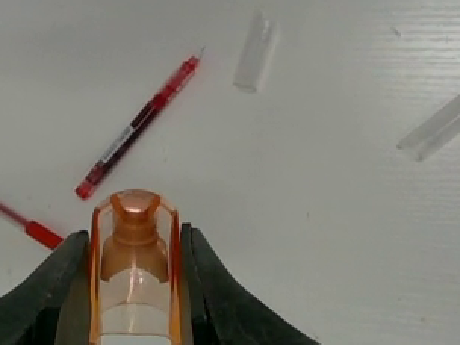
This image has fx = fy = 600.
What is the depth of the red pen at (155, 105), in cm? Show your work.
Physical size ≈ 12.2 cm
Edges: (78, 196), (204, 49)
Size in pixels = sqrt((204 - 78)^2 + (196 - 49)^2) = 194 px
Distance = focal length * physical size / size in pixels = 600 * 12.2 / 194 = 37.7 cm
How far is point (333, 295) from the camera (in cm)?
32.8
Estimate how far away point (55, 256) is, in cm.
12.4
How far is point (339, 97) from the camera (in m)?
0.334
